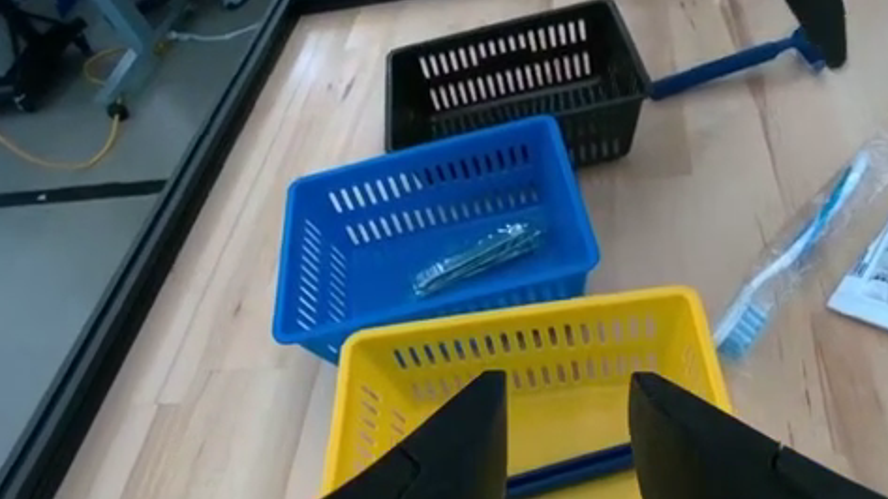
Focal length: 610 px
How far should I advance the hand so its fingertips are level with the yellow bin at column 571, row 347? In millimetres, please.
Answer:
146
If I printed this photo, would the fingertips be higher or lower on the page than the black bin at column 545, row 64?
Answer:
Lower
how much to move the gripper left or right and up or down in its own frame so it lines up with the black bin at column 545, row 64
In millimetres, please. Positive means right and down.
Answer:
(9, -65)
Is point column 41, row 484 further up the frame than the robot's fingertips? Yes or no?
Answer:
No
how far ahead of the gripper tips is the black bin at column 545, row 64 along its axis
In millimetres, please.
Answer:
355
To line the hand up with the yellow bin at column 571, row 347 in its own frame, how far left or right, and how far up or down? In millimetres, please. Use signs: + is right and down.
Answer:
(14, 56)
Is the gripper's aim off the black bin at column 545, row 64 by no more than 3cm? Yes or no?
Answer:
No
